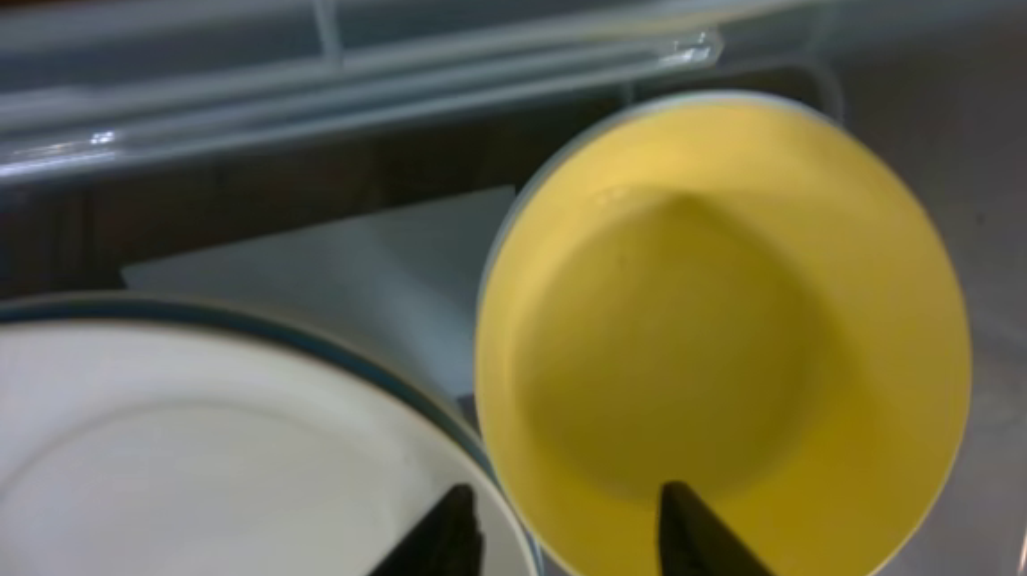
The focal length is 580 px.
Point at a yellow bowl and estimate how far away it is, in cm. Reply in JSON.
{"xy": [725, 340], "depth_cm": 19.1}
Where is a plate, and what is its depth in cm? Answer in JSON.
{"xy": [220, 474], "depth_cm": 18.2}
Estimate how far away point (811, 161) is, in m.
0.150
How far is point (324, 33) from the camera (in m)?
0.171
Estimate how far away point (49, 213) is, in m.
0.173
